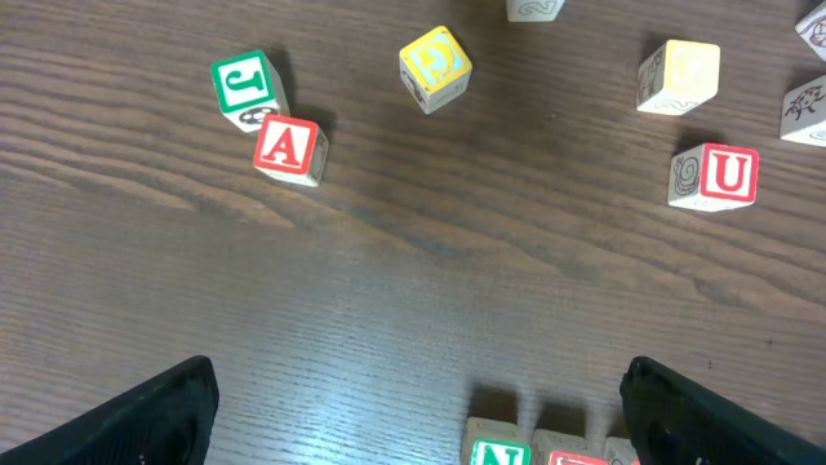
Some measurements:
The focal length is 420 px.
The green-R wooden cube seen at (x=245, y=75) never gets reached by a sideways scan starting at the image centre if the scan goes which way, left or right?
right
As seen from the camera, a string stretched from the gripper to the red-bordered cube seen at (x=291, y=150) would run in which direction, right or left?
left
